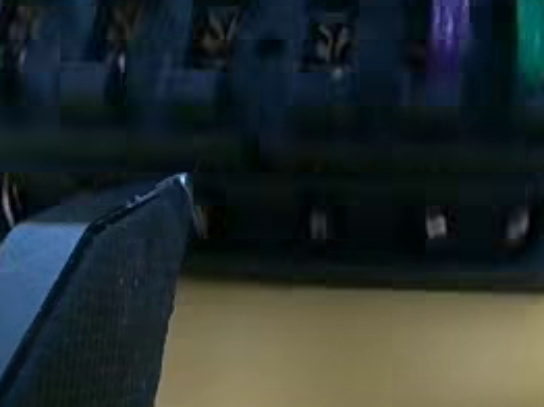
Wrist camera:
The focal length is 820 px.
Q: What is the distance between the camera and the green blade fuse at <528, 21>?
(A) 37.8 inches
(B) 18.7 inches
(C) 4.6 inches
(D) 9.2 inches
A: C
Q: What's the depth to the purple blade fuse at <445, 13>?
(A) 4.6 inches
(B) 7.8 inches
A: A
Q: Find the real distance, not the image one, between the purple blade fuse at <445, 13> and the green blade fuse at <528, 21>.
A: 0.5 inches
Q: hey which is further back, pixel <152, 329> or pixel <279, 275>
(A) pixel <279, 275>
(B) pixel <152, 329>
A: A
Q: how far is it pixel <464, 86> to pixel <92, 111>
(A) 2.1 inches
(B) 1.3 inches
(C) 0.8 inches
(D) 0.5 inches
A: A
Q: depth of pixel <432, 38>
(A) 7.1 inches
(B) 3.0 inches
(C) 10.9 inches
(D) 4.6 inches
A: D
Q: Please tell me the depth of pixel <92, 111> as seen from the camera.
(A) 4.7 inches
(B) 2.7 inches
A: A
